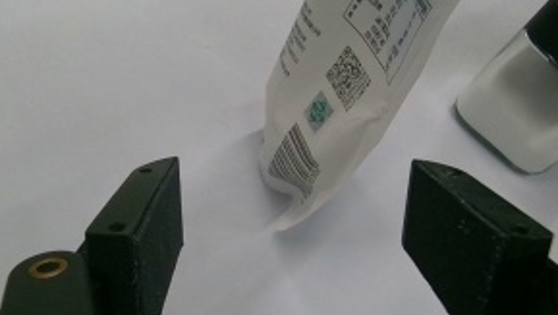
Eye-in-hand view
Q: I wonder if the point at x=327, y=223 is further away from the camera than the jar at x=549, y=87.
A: Nope.
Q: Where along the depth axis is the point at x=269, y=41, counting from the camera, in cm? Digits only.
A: 27.5
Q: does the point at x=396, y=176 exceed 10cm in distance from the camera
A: Yep.
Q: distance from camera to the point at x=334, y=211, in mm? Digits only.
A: 211
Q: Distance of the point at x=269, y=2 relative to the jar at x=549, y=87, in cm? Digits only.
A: 18.1
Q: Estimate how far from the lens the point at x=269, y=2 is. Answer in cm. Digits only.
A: 30.2
